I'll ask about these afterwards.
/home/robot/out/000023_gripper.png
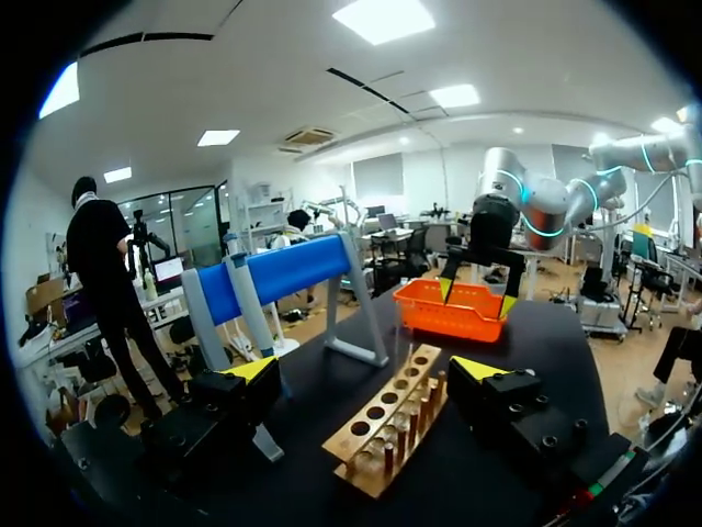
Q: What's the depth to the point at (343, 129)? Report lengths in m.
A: Around 3.53 m.
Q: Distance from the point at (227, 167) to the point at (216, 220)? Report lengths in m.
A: I get 1.49 m.
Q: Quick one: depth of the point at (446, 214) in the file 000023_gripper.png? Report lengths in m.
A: It's about 4.31 m away.
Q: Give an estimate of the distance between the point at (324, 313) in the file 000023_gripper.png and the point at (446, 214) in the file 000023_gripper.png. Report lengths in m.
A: The distance is about 3.20 m.
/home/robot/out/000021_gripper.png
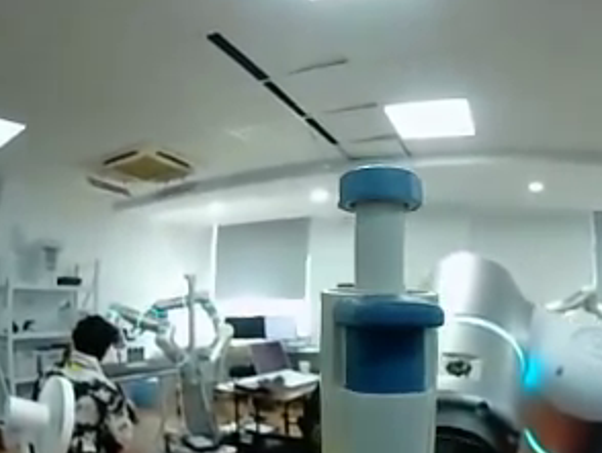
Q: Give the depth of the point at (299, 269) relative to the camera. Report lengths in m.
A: Looks like 5.90 m.
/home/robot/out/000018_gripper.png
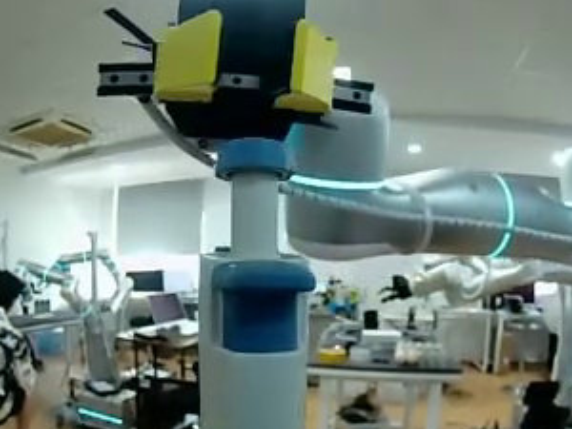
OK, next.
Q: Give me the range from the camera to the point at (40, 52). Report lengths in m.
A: Roughly 2.23 m from the viewpoint.
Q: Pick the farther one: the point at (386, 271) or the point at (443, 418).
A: The point at (386, 271) is the more distant one.
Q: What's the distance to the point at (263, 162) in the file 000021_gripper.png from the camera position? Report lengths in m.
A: Looks like 4.26 m.
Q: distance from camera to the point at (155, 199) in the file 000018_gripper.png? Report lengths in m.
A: Estimated at 5.93 m.
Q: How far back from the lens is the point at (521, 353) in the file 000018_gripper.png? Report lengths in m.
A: Roughly 4.08 m.
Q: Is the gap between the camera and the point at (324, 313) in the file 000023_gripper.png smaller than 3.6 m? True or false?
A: true
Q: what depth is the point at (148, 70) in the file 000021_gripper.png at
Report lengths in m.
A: It's roughly 2.51 m from the lens.
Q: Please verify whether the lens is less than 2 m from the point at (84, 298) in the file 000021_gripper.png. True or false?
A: false
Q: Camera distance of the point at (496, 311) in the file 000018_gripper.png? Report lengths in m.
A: 4.14 m, roughly.
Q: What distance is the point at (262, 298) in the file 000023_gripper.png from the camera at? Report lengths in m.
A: 0.29 m, roughly.
